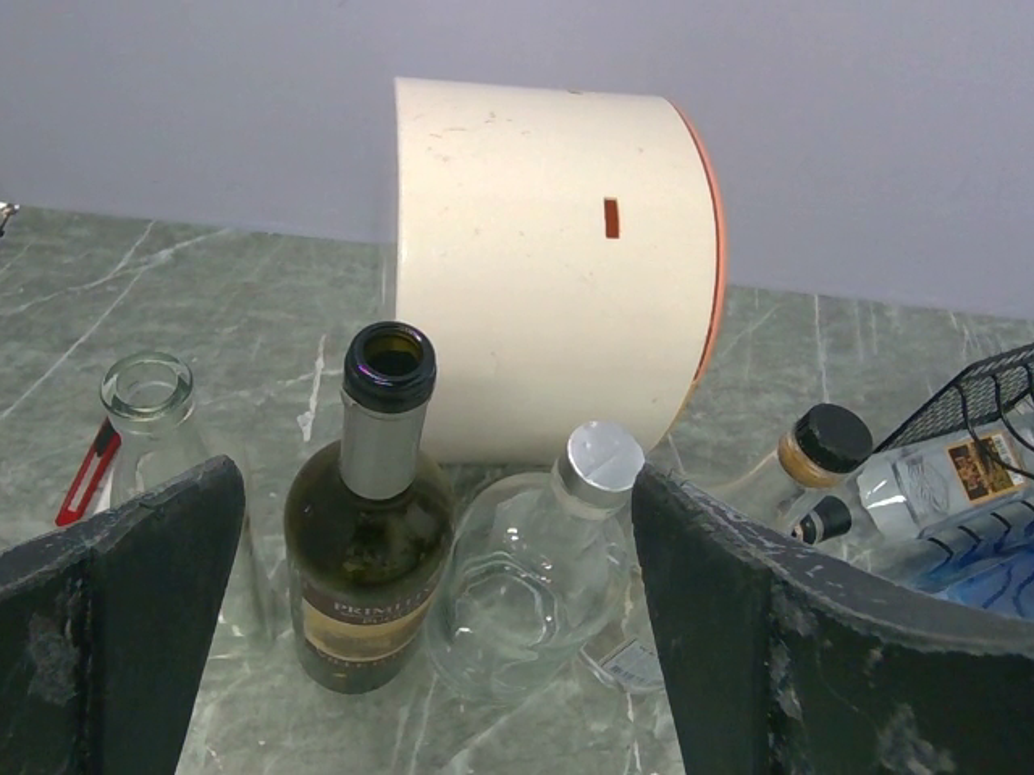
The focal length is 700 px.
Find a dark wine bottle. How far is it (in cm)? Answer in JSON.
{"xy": [372, 504], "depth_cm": 26.8}
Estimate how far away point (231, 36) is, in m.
0.518
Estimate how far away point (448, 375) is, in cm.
36.1
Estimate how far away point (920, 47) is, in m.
0.532
